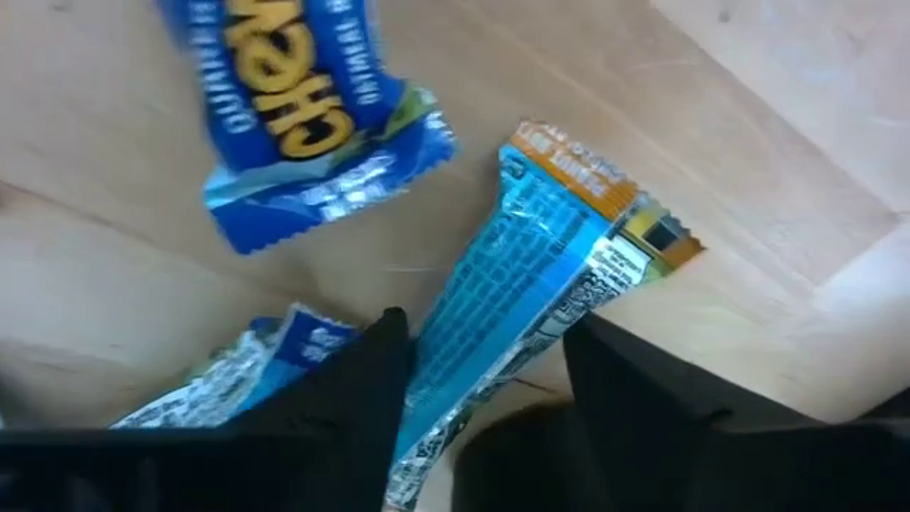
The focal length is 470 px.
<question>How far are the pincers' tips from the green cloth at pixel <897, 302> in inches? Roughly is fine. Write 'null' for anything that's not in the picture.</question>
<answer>null</answer>
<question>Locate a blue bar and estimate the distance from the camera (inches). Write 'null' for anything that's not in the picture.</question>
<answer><533, 286>, 3 inches</answer>
